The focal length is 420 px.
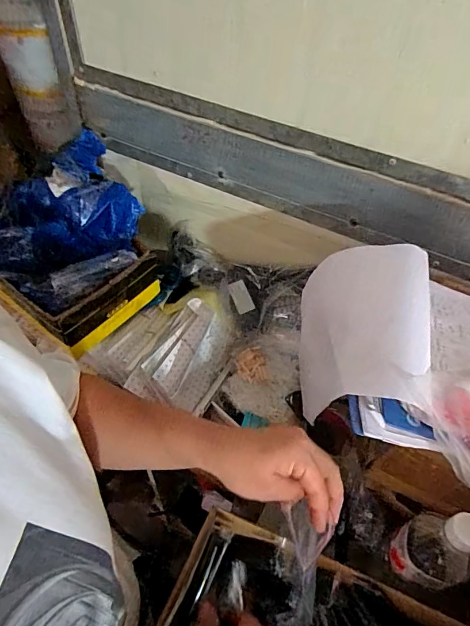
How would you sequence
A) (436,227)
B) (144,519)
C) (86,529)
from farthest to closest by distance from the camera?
(144,519)
(436,227)
(86,529)

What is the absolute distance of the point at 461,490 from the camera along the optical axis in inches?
16.20

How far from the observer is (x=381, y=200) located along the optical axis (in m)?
0.583

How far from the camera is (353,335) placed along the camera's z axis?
45.8 cm

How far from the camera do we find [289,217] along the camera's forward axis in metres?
0.681

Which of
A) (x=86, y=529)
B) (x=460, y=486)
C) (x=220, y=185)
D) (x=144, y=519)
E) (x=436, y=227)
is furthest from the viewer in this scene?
(x=144, y=519)

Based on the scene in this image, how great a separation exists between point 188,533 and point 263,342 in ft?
1.687

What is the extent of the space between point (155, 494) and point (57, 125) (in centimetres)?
149.0

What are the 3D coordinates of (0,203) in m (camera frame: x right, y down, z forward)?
(-0.402, -0.187, 0.719)

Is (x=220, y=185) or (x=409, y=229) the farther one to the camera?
(x=220, y=185)

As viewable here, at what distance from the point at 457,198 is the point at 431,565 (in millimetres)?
422

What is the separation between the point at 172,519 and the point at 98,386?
0.654 meters

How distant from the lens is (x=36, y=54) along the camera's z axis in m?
1.565

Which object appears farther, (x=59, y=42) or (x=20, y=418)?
(x=59, y=42)

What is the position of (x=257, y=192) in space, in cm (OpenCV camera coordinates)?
(3.5, -19.1, 68.0)

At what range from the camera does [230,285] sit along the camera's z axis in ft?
2.558

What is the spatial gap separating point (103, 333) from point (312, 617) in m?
0.502

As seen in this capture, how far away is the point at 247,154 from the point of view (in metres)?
0.644

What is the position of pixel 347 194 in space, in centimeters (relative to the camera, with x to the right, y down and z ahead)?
(15.7, -16.6, 60.5)

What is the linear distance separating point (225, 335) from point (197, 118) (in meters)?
0.355

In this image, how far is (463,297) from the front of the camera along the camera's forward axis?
53.6cm

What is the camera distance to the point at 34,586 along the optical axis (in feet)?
0.812

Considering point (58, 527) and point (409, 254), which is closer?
point (58, 527)
